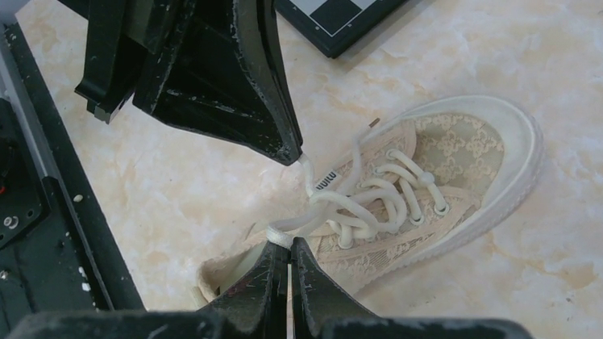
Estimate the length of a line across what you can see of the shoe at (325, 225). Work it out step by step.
True size ≈ 22.1 cm
Endpoints: (198, 282), (539, 131)
Size in pixels = √((539 - 198)² + (282 - 131)²) = 373 px
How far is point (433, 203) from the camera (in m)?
0.212
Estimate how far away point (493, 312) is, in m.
0.229
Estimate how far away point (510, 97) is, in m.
0.267
